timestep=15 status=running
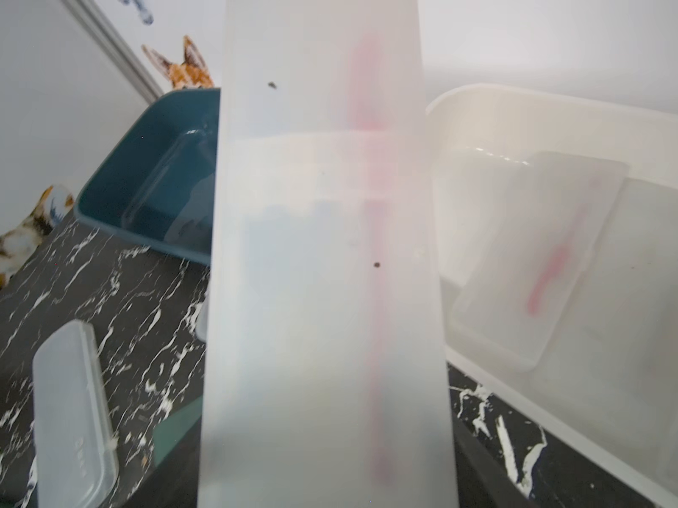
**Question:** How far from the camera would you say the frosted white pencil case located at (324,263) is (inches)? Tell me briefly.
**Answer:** Maybe 3.2 in.

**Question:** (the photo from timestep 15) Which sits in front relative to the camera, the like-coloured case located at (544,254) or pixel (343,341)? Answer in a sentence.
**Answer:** Pixel (343,341) is closer.

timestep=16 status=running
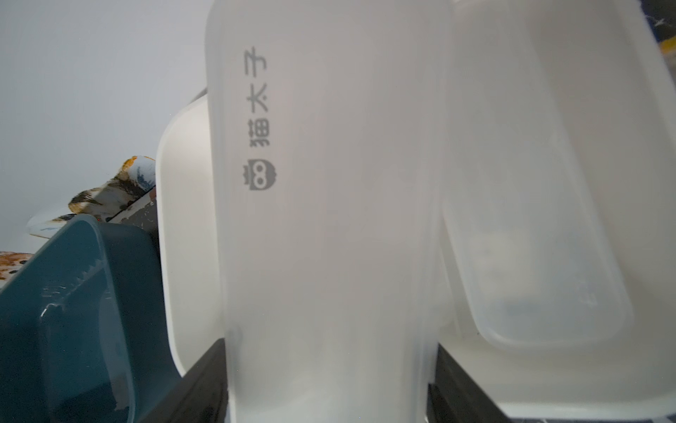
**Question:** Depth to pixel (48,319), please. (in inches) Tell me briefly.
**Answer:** Looks like 16.3 in.

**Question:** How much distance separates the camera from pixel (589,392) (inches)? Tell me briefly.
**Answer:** About 4.5 in from the camera.

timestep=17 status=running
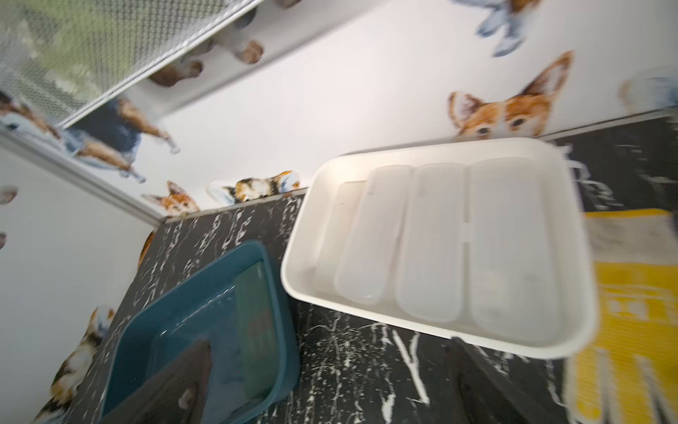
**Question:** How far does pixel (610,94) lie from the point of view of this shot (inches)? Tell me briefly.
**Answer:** Roughly 13.1 in from the viewpoint.

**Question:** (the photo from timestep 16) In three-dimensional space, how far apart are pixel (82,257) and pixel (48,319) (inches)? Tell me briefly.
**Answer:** Looks like 6.8 in.

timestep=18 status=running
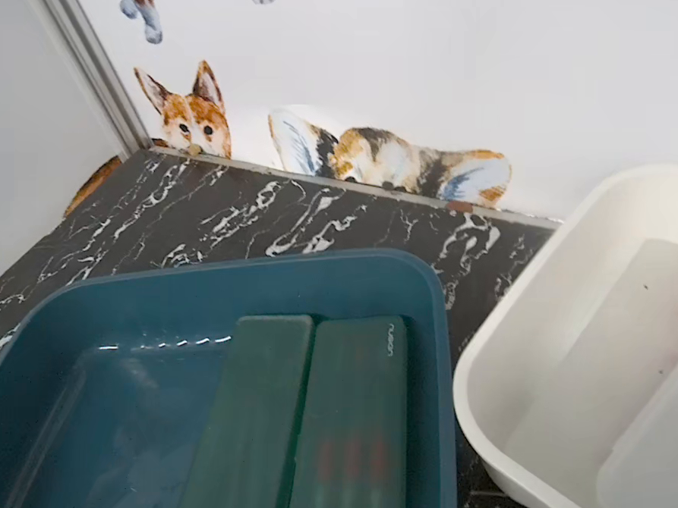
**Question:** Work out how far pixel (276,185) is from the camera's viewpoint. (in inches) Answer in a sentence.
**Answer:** Pixel (276,185) sits about 23.2 in away.

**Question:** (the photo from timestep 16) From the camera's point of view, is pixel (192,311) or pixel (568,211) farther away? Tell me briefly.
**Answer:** Farther: pixel (192,311)

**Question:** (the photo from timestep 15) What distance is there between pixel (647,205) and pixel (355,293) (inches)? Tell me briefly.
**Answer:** Approximately 12.8 in.

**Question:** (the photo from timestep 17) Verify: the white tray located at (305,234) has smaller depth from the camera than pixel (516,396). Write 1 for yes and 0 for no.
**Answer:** 0

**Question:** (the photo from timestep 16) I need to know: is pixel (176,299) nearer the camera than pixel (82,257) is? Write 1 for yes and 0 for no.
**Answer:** 1

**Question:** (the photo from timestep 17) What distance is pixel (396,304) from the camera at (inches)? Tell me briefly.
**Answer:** Somewhere near 11.9 in.

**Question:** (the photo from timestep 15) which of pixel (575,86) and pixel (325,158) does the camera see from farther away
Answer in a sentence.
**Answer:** That would be pixel (575,86).

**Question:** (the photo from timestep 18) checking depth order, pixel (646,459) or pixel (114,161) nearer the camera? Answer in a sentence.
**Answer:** The closer one is pixel (646,459).

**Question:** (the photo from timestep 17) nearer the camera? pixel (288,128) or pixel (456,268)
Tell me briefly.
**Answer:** Pixel (456,268).

